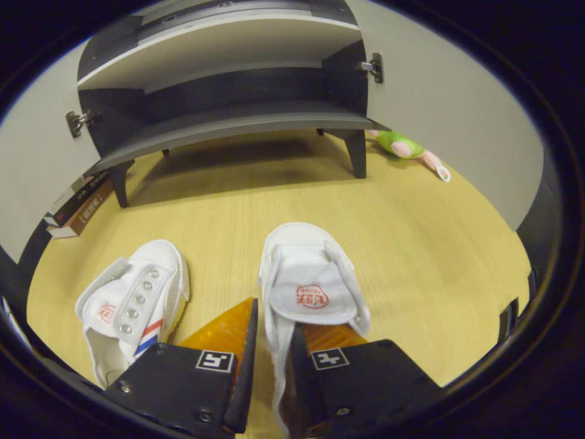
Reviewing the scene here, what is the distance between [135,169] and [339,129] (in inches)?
19.26

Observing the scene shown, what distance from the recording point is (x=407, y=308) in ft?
0.493

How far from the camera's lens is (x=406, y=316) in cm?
14.5

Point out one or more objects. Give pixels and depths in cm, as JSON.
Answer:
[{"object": "green plush toy", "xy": [403, 146], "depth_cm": 32.9}]

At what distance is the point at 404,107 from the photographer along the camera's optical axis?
0.568ft

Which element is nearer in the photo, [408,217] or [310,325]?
[310,325]

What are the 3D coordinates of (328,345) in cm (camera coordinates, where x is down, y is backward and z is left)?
(7.4, -8.2, -2.2)

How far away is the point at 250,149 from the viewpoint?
1.309ft

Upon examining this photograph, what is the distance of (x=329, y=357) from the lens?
0.206 feet

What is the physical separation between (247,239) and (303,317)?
0.137 metres

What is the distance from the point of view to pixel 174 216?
0.245 metres

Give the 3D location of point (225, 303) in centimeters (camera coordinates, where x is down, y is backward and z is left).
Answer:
(9.0, -16.0, 6.1)

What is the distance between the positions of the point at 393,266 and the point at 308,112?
0.834ft

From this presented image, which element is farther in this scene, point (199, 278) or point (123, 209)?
point (123, 209)

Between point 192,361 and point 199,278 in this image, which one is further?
point 199,278

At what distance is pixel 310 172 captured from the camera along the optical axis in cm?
32.6

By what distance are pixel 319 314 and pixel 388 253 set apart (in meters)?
0.135

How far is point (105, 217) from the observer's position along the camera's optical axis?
24.3cm
